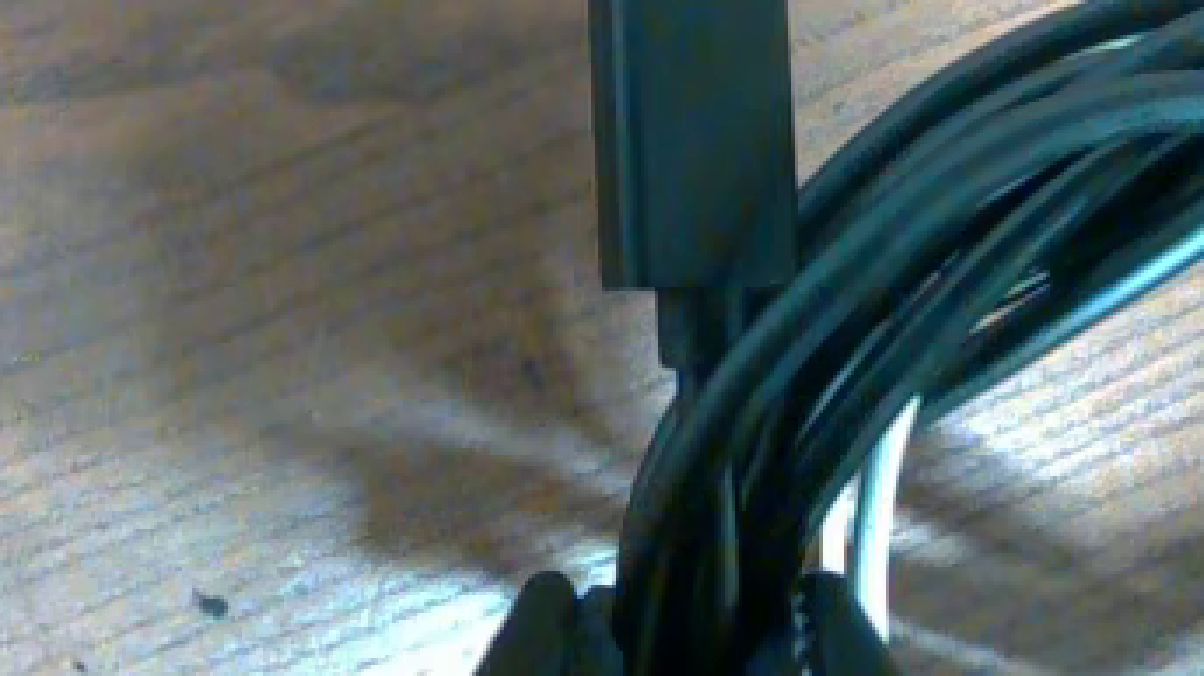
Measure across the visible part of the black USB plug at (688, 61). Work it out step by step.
Real size ≈ 1.7 cm
Opposite edges: (591, 67), (784, 57)
Apparent size = √((784 - 591)² + (67 - 57)²) = 193 px
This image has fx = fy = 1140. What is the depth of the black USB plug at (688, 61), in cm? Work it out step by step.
Distance = focal length · real size / apparent size = 1140 · 1.7 / 193 = 10.0 cm
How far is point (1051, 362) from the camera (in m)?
0.153
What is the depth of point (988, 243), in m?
0.093
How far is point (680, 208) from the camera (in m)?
0.090
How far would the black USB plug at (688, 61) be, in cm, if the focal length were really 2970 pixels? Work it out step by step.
Distance = focal length · real size / apparent size = 2970 · 1.7 / 193 = 26.2 cm
